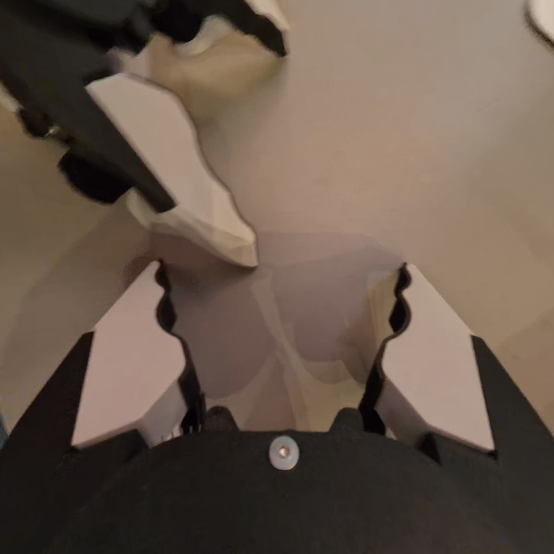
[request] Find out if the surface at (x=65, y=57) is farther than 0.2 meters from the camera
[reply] No
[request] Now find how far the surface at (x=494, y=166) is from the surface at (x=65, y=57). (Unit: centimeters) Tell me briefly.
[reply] The Euclidean distance from the surface at (x=65, y=57) to the surface at (x=494, y=166) measures 21.1 centimeters.
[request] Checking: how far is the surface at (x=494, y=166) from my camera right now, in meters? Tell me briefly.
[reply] Measured from the camera, the surface at (x=494, y=166) is 0.154 meters away.
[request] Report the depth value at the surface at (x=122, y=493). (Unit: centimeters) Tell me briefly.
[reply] Measured from the camera, the surface at (x=122, y=493) is 4.4 centimeters away.
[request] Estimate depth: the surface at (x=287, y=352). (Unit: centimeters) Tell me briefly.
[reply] The surface at (x=287, y=352) has a depth from the camera of 13.4 centimeters.
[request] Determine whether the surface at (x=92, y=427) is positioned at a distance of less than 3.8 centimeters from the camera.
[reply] No
